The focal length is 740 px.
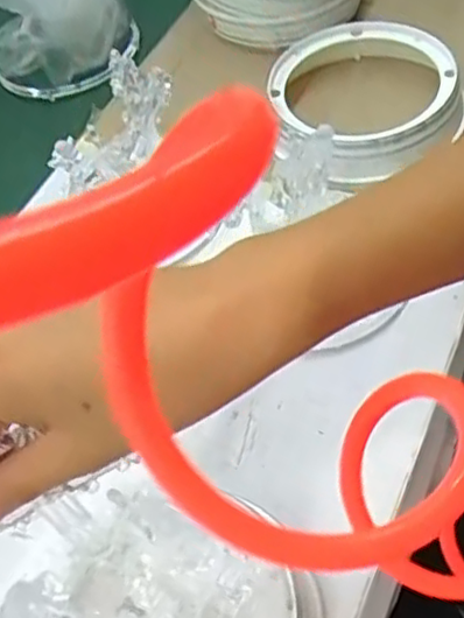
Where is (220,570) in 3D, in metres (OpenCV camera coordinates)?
(-0.004, 0.118, 0.330)

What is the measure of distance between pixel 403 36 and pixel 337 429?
12.67 inches

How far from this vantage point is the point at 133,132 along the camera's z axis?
46.8cm

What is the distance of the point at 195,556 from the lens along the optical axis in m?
0.331

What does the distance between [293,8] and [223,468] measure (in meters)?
0.379

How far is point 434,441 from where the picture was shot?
0.405 m

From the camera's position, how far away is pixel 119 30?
695mm

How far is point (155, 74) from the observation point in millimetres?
486

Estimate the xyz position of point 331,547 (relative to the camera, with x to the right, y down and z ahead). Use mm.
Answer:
(21, 51, 153)

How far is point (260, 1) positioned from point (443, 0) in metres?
0.172

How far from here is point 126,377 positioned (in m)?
0.150

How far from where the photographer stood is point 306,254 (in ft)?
0.728

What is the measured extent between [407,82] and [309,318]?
0.443 metres

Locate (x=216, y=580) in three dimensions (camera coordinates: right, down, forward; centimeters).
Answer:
(-0.6, 12.1, 32.7)

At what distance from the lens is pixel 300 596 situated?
339 millimetres

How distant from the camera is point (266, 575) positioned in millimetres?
332
